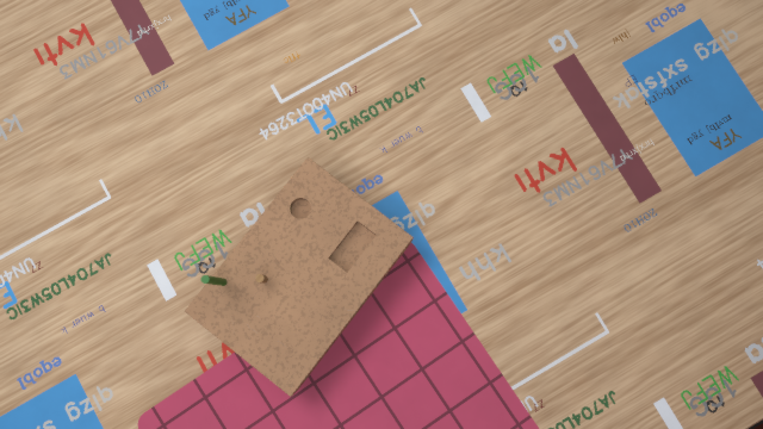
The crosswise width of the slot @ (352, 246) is 2.2 centimeters.
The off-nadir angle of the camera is 8 deg.
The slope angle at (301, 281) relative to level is 0 deg.
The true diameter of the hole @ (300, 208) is 2.0 centimeters.
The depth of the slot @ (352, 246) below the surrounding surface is 1.0 centimeters.
